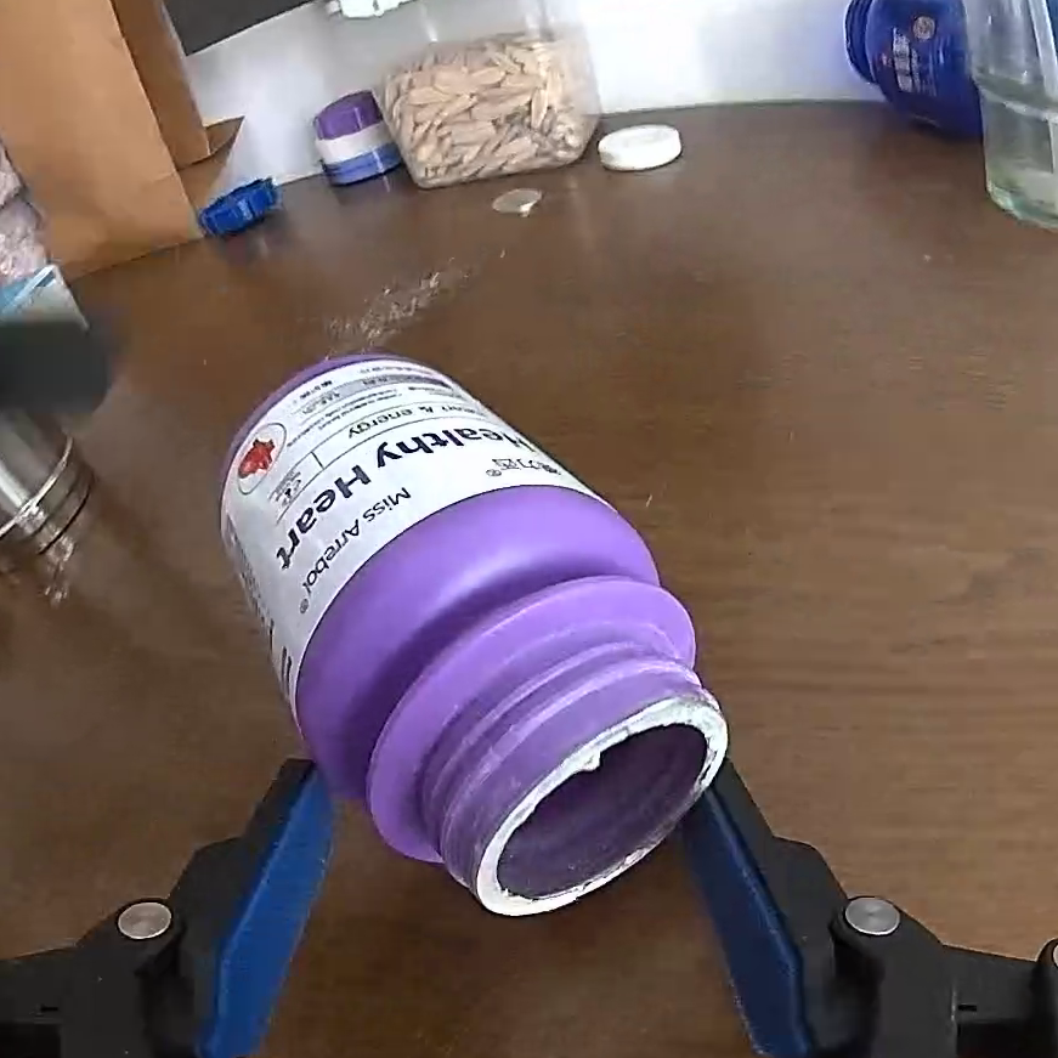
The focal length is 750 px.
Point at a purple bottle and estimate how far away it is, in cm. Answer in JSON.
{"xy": [482, 654], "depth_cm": 8.3}
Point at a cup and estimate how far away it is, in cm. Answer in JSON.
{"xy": [1056, 154], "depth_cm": 19.2}
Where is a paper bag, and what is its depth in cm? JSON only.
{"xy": [71, 56], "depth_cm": 34.1}
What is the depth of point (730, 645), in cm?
14.5
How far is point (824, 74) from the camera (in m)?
0.322
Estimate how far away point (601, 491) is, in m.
0.182
